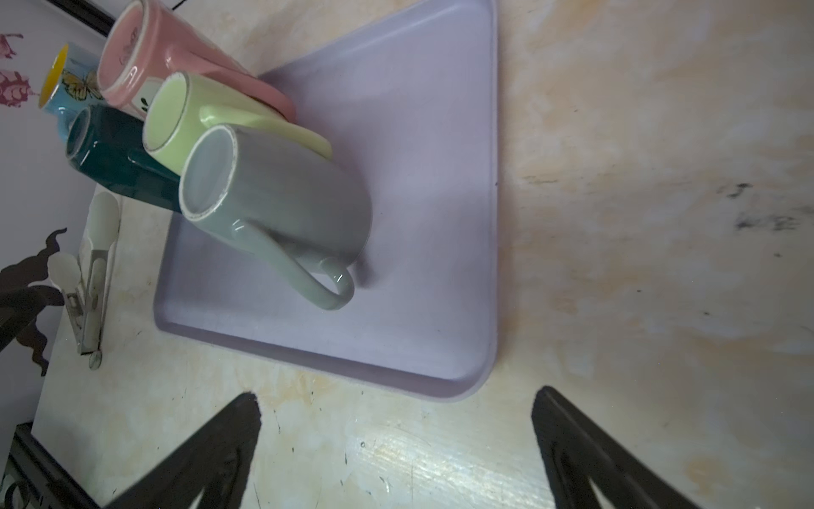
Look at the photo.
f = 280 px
<question>Before grasping, the arm should get the green mug at column 196, row 103 into the image centre. Should the camera yaw left or right?</question>
<answer>left</answer>
<question>Is the green mug at column 196, row 103 lost if only the right half of the frame is kept?</question>
<answer>yes</answer>
